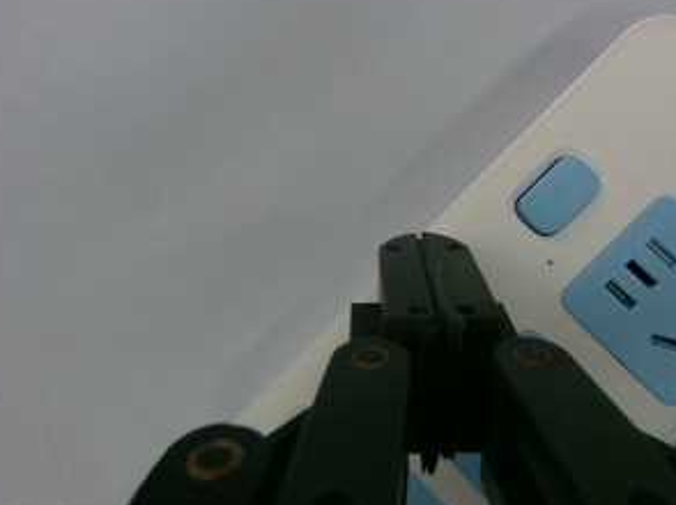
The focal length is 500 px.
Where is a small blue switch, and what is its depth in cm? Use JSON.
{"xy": [557, 193], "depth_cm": 11.2}
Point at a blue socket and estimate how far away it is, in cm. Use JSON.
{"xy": [670, 299], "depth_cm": 10.8}
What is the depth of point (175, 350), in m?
0.154
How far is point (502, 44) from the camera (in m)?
0.149
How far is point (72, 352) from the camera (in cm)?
15.9
